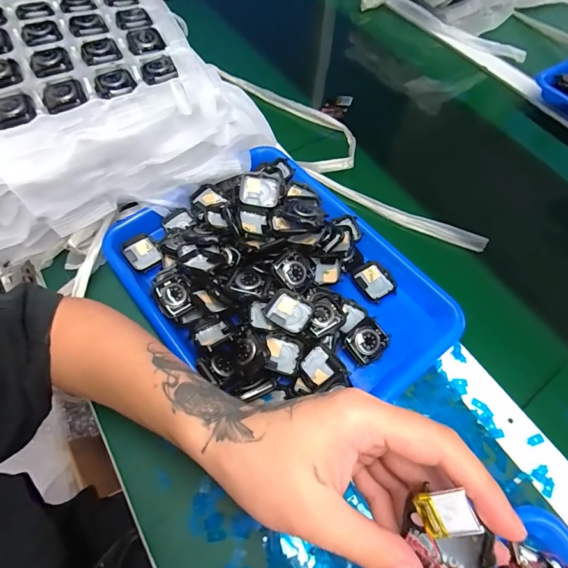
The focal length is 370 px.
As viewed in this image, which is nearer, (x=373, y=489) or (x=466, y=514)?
(x=466, y=514)

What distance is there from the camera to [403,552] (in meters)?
0.173

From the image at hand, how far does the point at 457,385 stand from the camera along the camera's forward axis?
1.205 feet

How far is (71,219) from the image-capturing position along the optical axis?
15.65 inches

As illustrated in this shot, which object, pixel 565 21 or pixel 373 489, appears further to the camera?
pixel 565 21

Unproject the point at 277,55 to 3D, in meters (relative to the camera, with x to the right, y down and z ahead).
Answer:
(-0.015, -0.562, 0.919)

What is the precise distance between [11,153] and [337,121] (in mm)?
397

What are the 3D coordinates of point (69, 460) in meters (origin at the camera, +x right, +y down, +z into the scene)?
(-0.486, 0.400, 0.849)

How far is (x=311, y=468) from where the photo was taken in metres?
0.174

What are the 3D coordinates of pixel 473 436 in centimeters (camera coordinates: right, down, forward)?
(17.5, 14.1, 34.5)

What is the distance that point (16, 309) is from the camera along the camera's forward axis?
278 millimetres

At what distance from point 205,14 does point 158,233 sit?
622 mm

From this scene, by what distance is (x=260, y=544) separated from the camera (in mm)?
304

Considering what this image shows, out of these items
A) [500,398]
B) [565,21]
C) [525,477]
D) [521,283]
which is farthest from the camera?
[521,283]

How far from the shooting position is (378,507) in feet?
0.662

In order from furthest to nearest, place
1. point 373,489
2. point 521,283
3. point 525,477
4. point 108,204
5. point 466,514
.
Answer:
point 521,283 → point 108,204 → point 525,477 → point 373,489 → point 466,514

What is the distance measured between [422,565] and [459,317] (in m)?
0.241

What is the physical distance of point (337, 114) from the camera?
55.1 centimetres

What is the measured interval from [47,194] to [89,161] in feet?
0.172

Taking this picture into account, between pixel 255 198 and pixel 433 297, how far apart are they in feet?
0.727

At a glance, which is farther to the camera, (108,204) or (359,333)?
(108,204)

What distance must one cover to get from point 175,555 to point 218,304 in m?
0.217

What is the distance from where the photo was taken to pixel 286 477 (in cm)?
17.5
